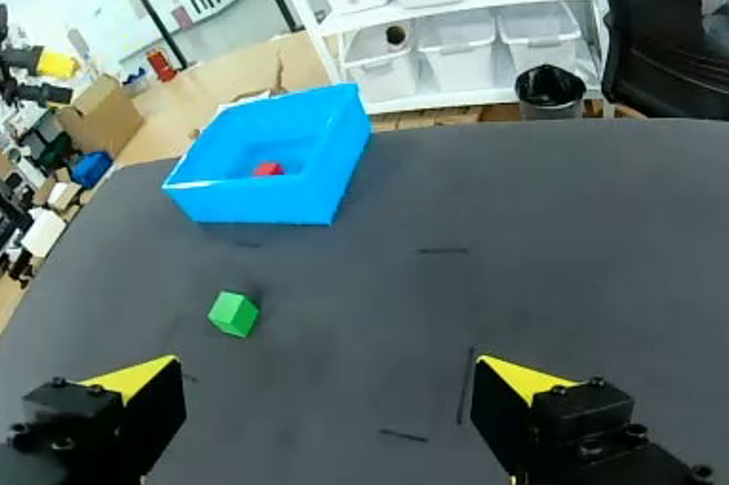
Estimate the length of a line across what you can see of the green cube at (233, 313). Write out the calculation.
Real size ≈ 4.7 cm
Opposite edges: (212, 302), (256, 325)
Apparent size = √((256 − 212)² + (325 − 302)²) = 50 px
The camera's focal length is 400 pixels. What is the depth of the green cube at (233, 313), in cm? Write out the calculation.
Depth = focal length × real size ÷ apparent size = 400 × 4.7 ÷ 50 = 37.6 cm
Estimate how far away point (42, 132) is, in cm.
291.2
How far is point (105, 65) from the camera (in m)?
3.689
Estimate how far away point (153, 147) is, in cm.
261.9
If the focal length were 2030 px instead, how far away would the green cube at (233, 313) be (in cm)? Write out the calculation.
Depth = focal length × real size ÷ apparent size = 2030 × 4.7 ÷ 50 = 190.8 cm
